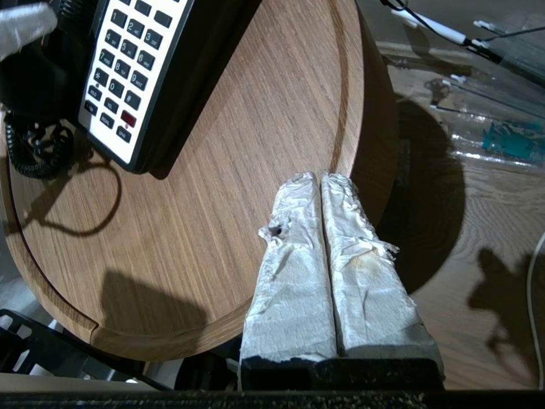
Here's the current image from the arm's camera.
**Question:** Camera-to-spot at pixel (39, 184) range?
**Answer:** 38.5 cm

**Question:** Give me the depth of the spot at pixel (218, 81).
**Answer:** 28.8 cm

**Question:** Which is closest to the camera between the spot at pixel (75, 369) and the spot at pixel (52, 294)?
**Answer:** the spot at pixel (52, 294)

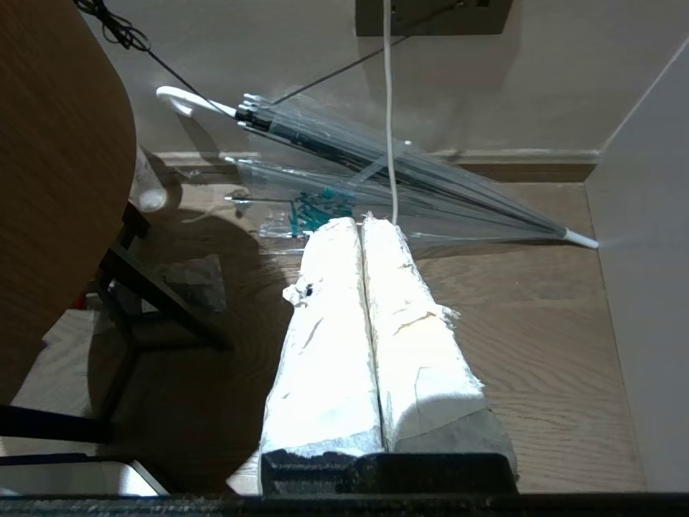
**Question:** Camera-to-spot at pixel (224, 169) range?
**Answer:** 87.9 cm

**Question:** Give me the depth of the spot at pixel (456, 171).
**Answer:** 73.9 cm

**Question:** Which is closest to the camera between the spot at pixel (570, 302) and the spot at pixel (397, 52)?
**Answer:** the spot at pixel (397, 52)

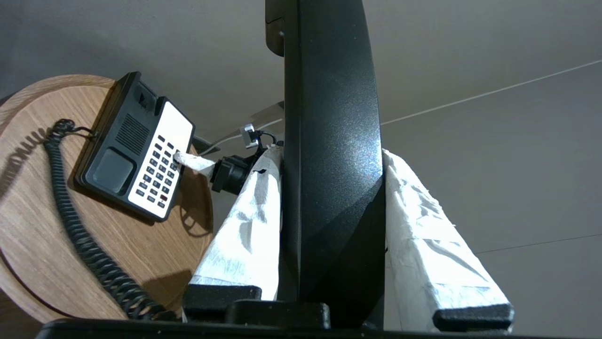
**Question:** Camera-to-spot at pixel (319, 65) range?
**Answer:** 11.1 cm

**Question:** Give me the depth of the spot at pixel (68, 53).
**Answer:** 55.9 cm

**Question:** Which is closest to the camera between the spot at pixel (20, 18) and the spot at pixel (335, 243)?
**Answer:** the spot at pixel (335, 243)

